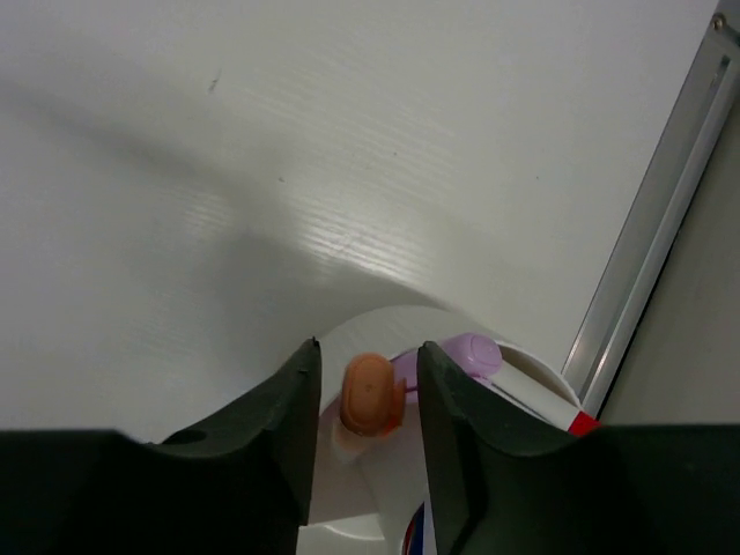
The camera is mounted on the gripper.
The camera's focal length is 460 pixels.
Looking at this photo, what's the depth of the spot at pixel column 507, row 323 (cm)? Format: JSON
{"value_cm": 29.8}
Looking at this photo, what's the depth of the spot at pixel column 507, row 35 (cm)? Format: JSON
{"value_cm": 26.5}
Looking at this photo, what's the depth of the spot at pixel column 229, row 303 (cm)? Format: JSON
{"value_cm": 24.9}
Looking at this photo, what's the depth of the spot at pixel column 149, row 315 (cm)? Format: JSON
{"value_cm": 23.9}
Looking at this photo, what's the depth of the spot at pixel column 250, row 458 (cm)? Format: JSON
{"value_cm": 6.2}
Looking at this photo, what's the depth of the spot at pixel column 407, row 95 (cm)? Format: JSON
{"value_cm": 25.6}
